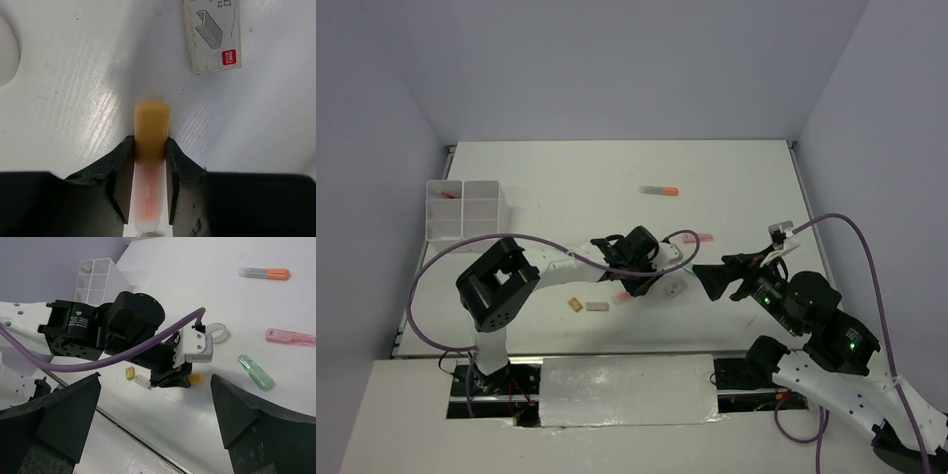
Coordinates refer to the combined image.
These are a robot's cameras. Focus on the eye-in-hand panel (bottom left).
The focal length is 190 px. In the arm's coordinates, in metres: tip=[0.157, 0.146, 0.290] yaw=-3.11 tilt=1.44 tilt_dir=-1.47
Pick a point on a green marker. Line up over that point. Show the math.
Green marker: at (256, 372)
Going straight down, the gripper lands at: (232, 432)
Offset right in the picture ~ 0.067 m
Offset up in the picture ~ 0.103 m
Picture right, in the arm's axes = (cos(yaw), sin(yaw)) = (cos(-3.11), sin(-3.11)) = (-1.000, -0.032)
Picture up, in the arm's axes = (-sin(yaw), cos(yaw)) = (0.032, -1.000)
Move = offset right * picture right + offset up * picture up = 0.067 * (-1.000, -0.032) + 0.103 * (0.032, -1.000) = (-0.064, -0.105) m
Goal = tip + move = (0.157, 0.146) + (-0.064, -0.105) = (0.093, 0.041) m
Distance to move = sqrt((-0.064)**2 + (-0.105)**2) = 0.123 m
Lined up before moving (within 0.02 m)? 0.123 >= 0.02, so no
